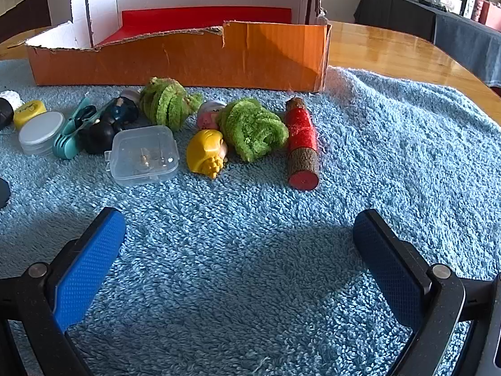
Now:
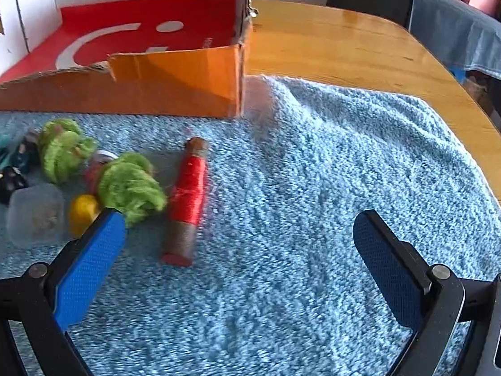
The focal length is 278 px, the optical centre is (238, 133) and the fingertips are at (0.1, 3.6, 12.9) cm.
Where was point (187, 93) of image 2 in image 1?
[282, 65]
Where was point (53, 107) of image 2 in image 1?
[139, 80]
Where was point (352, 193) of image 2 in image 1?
[423, 143]
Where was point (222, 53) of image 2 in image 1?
[315, 30]
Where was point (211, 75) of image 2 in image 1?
[305, 48]
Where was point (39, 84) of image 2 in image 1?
[136, 51]
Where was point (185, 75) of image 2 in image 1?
[285, 46]
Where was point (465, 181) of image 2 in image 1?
out of view
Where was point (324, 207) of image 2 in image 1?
[406, 151]
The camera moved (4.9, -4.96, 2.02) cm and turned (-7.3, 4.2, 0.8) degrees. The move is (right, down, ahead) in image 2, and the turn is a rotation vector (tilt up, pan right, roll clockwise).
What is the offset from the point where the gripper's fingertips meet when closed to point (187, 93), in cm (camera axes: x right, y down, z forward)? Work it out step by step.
Same point in image 1: (282, 65)
Lens distortion: small
With the camera's turn undone = (282, 65) rotated by (7.3, -4.2, -0.8) degrees = (261, 26)
Disparity in x = 261 − 187 = 74 px
Pixels from centre = 261 − 238 = 23 px
Depth = (focal length × move right − pixels from centre × move ahead) / disparity = (278 × 4.9 − 23 × 2.02) / 74 = (1362.2 − 46.46) / 74 = 1315.74 / 74 = 17.8 cm
Right of the camera = (x − centre x) × depth / focal length = (187 − 238) × 17.8 / 278 = -3.3 cm
Down from the camera = (y − centre y) × depth / focal length = (93 − 133) × 17.8 / 278 = -2.6 cm
Offset = (right, down, depth) − fingertips = (-3.3, -2.6, 17.8) − (0.1, 3.6, 12.9) = (-3.4, -6.2, 4.9) cm
Between the fingers? no
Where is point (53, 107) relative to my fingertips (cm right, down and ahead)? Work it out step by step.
Same point in image 1: (139, 80)
Lens distortion: large, but it has little effect on this depth
With the camera's turn undone = (139, 80) rotated by (7.3, -4.2, -0.8) degrees = (110, 42)
Disparity in y = 42 − 107 = -65 px
Pixels from centre = 42 − 133 = -91 px
Depth = (focal length × move down − pixels from centre × move ahead) / disparity = (278 × (-4.96) − (-91) × 2.02) / (-65) = (-1378.88 − (-183.82)) / (-65) = -1195.06 / (-65) = 18.4 cm
Right of the camera ≈ -14.6 cm
Down from the camera ≈ -2.1 cm
Offset = (right, down, depth) − fingertips = (-14.6, -2.1, 18.4) − (0.1, 3.6, 12.9) = (-14.7, -5.7, 5.5) cm
Between the fingers? no
